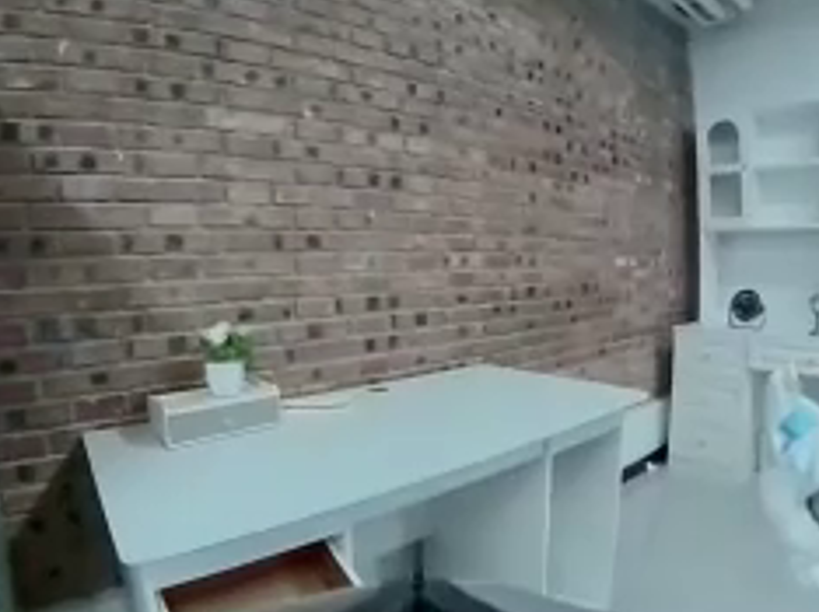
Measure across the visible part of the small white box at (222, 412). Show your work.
True size ≈ 24.5 cm
Edge pixels: (153, 423), (278, 405)
Size in pixels = √((278 − 153)² + (423 − 405)²) = 126 px
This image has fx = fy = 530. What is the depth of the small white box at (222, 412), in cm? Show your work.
Depth = focal length × true size / size in pixels = 530 × 24.5 / 126 = 103.1 cm
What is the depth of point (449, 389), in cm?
137.8
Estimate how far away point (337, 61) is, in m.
1.35
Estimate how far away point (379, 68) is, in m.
1.43
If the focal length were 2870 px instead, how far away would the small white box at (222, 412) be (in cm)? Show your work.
Depth = focal length × true size / size in pixels = 2870 × 24.5 / 126 = 558.1 cm
